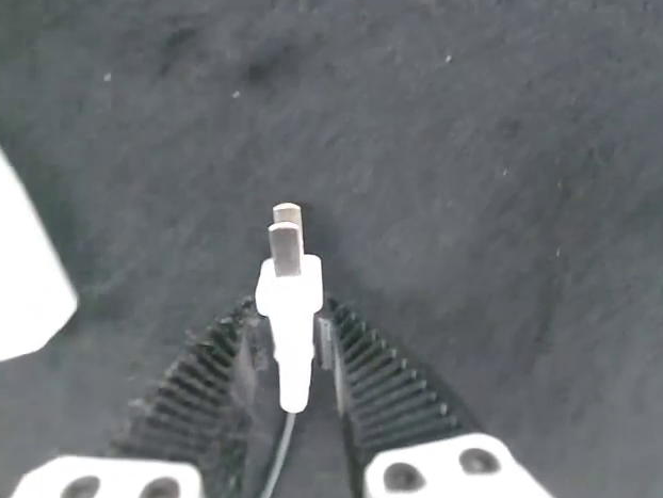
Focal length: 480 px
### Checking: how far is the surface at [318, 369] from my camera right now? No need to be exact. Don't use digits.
Fourteen centimetres.

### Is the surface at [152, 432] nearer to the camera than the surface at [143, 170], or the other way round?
The surface at [152, 432].

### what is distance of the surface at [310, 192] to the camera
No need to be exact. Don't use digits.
Twelve centimetres.

